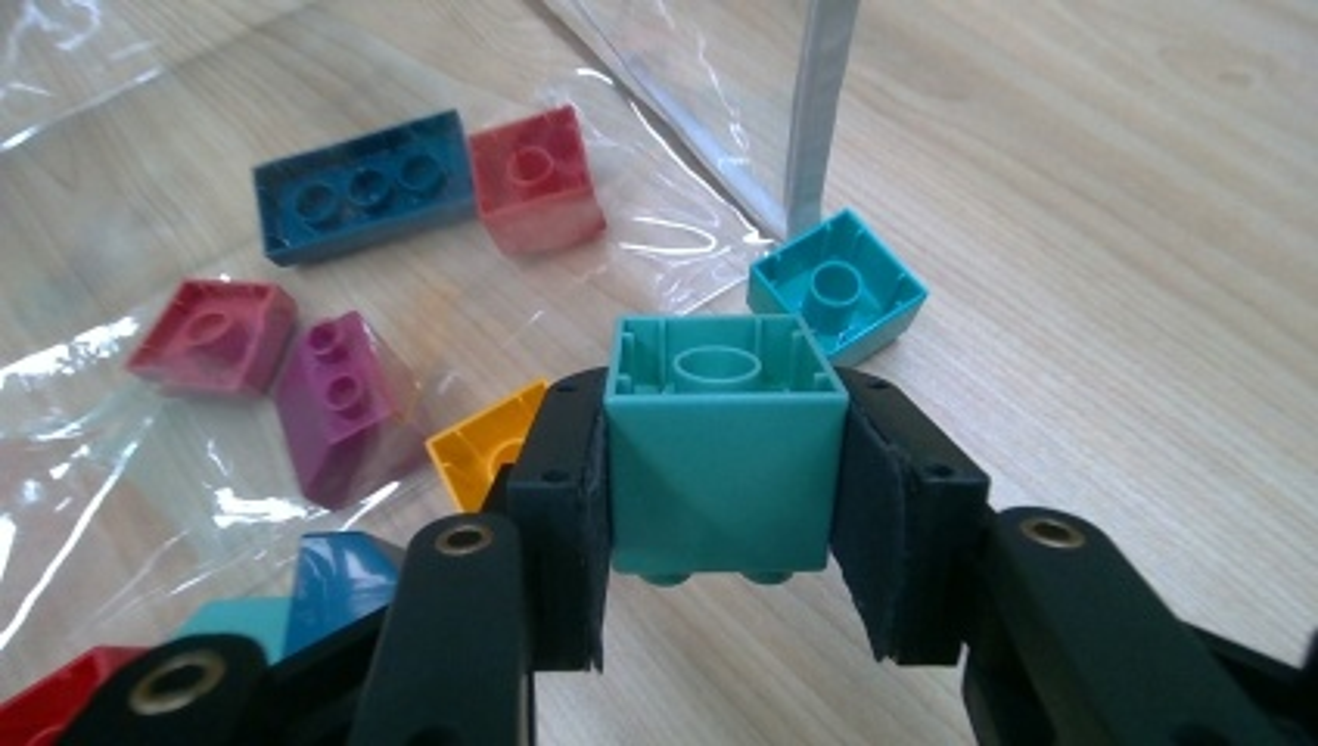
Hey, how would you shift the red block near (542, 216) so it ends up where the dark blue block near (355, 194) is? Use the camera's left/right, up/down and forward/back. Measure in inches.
left 2.3 inches, up 0.4 inches, forward 0.6 inches
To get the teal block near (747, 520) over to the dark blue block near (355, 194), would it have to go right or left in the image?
left
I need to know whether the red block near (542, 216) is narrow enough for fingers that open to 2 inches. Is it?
yes
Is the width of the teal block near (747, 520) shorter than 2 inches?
yes
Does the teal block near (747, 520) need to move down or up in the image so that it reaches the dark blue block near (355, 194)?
up
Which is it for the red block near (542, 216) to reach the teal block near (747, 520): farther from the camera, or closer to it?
closer
